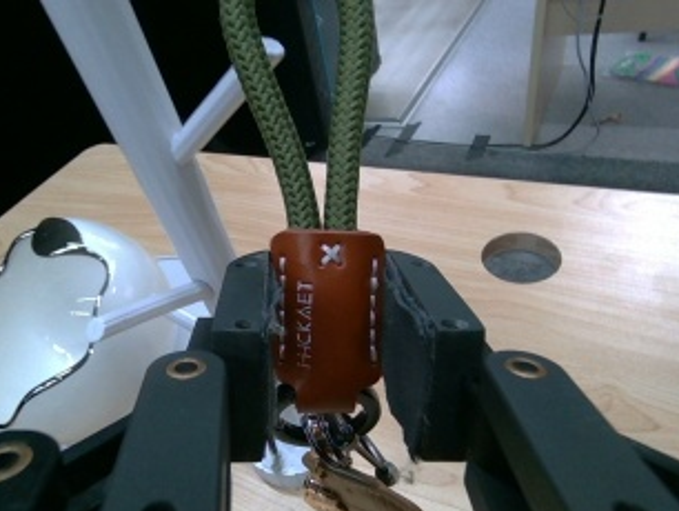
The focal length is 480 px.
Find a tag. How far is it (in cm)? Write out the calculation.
Position in the image: (329, 263)
Edge pixels: (328, 232), (328, 412)
Size in the image = 412 - 232 = 180 px
Physical size ≈ 3.6 cm
Distance = focal length * physical size / size in the image = 480 * 3.6 / 180 = 9.6 cm
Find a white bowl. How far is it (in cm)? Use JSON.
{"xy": [47, 383], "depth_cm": 23.1}
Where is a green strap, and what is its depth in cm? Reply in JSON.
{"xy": [262, 78], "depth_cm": 10.0}
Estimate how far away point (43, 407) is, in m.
0.234
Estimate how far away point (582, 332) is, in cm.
27.7
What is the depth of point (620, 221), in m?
0.328
